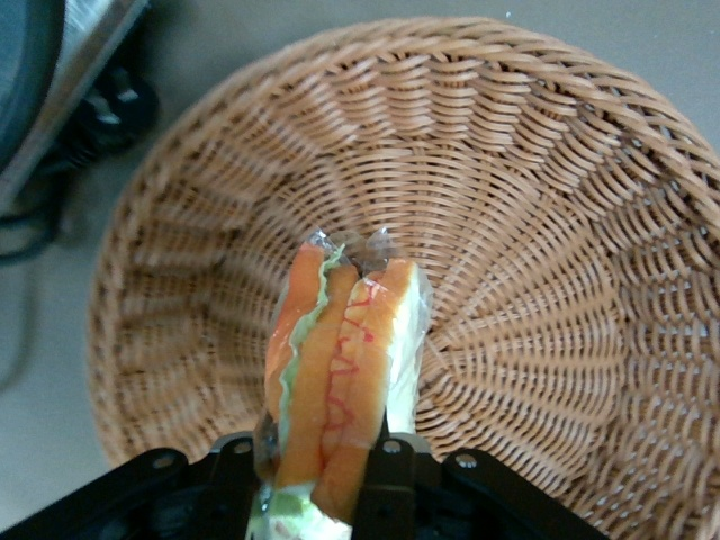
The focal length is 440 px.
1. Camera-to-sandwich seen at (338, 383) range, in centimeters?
12.9 cm.
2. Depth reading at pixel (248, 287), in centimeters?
22.7 cm.
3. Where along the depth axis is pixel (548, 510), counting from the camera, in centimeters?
9.2 cm.
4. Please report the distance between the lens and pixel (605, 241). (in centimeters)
20.5 cm.
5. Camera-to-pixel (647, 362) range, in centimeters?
20.7 cm.
